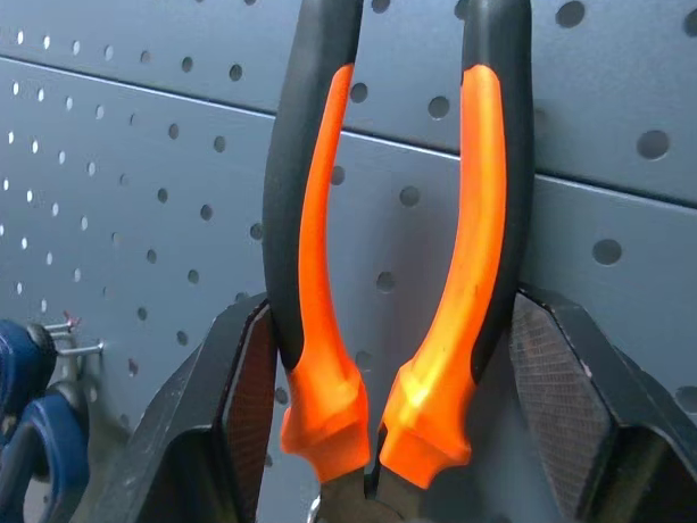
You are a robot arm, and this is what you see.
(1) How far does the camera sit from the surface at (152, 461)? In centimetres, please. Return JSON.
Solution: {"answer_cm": 5.8}
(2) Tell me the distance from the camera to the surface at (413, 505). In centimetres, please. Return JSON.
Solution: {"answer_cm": 9.6}
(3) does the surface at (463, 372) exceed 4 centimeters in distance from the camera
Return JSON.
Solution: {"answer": true}
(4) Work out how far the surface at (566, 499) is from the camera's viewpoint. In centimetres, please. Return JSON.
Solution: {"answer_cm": 7.0}
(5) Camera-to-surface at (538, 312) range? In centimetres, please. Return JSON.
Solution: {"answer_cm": 8.2}
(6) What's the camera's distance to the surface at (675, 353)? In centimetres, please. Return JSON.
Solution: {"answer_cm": 9.3}
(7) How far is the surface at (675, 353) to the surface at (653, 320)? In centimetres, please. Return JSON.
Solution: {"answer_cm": 0.8}
